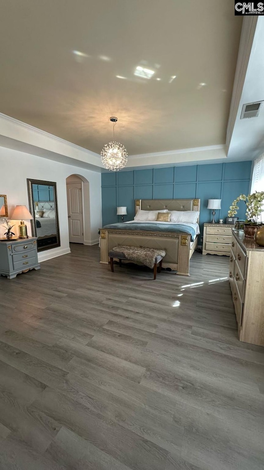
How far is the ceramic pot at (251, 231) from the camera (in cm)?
232.4
